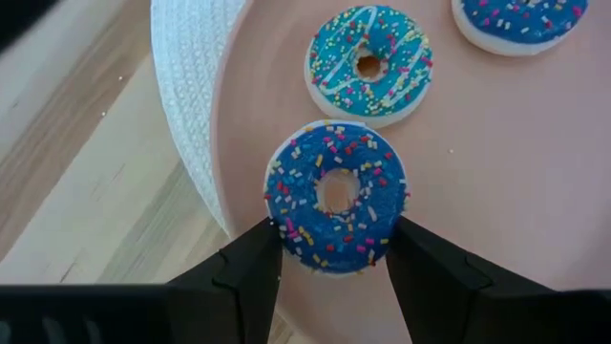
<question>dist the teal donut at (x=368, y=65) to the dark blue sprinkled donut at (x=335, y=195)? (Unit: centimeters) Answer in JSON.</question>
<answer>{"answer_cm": 5.5}</answer>
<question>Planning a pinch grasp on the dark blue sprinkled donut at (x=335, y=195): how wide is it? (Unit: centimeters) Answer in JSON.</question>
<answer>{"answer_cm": 4.0}</answer>
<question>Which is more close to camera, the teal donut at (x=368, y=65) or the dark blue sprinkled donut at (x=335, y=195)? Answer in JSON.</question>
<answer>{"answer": "dark blue sprinkled donut"}</answer>
